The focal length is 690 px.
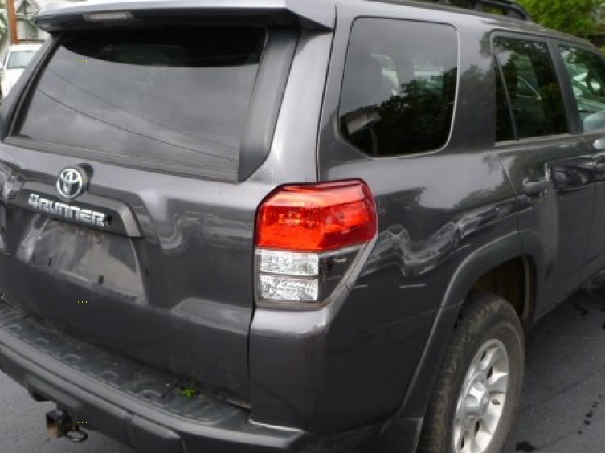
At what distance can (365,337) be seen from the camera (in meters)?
2.00

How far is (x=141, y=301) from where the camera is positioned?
2156mm

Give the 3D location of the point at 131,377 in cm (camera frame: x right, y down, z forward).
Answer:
(-54, 48, 223)

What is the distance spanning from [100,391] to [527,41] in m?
2.33

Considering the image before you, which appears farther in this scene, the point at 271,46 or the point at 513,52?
the point at 513,52

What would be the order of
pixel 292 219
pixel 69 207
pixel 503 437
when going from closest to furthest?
pixel 292 219 < pixel 69 207 < pixel 503 437

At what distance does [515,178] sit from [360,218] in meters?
0.97

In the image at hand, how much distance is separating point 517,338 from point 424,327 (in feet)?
2.33

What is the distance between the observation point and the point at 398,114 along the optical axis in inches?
89.2

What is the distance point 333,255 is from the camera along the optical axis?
1.92 metres

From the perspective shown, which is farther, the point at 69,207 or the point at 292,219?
the point at 69,207

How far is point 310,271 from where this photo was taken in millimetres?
1904

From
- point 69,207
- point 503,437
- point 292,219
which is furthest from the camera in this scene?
point 503,437

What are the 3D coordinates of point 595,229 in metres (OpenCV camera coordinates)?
(1.48, 0.01, 3.47)

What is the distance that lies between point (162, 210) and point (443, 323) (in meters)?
0.96

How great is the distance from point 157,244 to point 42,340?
0.75m

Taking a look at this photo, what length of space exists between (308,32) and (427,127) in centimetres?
57

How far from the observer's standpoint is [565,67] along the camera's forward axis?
3.43 meters

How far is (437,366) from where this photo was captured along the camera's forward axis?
2.27 meters

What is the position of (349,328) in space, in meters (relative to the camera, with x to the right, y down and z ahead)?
(0.13, 0.28, 1.95)

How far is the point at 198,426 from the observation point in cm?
198

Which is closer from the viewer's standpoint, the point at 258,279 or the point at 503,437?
the point at 258,279

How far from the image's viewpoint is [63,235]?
237 cm
